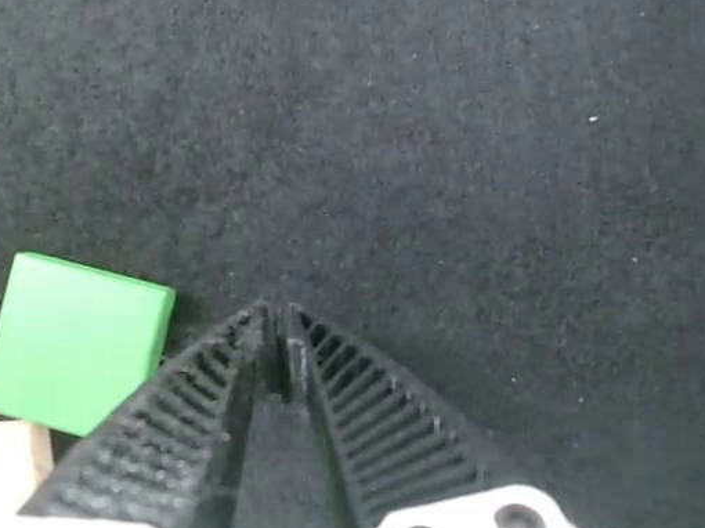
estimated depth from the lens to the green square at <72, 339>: 14 centimeters
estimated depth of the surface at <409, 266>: 14 centimeters
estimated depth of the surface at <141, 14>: 14 centimeters
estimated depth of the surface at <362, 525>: 8 centimeters
